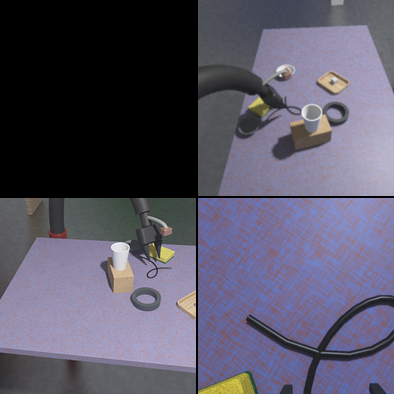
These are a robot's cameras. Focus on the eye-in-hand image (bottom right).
Pixel (280, 347) is at a depth of seven inches.
The camera sees pixel (326, 273) at a depth of seven inches.
The depth of pixel (280, 233) is seven inches.
The z-distance from the camera to pixel (364, 229) is seven inches.
The estimated distance from pixel (335, 265) to pixel (280, 233) is two inches.
The z-distance from the camera to pixel (325, 250) is seven inches.
Pixel (335, 265) sits seven inches from the camera.
